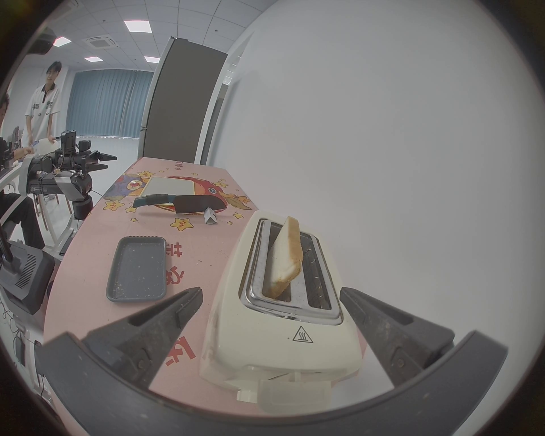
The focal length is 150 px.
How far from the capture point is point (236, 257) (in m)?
0.14

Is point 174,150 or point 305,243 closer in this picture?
point 305,243

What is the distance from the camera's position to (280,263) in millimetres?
130

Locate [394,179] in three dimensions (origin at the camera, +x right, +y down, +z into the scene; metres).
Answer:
(0.248, -0.077, 0.241)

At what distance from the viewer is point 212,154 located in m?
1.42

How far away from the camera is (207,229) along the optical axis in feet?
1.31

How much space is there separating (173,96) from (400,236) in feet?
5.01

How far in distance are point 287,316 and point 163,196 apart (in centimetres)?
41.9

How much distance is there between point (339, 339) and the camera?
3.63 inches

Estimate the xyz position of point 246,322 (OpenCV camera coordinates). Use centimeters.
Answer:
(-1.7, 7.2, 8.7)

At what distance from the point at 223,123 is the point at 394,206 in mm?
1502

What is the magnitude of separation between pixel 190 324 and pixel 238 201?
0.51 meters

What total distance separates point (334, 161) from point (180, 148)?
1.28 m

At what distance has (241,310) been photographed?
94mm

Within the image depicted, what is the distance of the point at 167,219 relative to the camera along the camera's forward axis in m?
0.36

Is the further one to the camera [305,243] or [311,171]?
[311,171]

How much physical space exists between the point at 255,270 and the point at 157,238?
0.943ft

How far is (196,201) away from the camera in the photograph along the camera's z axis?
1.351 ft

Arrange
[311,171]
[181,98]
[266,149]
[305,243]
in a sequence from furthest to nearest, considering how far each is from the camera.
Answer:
1. [181,98]
2. [266,149]
3. [311,171]
4. [305,243]

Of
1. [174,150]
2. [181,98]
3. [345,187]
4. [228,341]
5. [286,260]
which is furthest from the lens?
[174,150]

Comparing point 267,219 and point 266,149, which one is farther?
point 266,149

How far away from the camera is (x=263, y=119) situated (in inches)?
25.53

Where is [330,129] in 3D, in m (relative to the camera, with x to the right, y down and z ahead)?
(0.162, -0.247, 0.356)
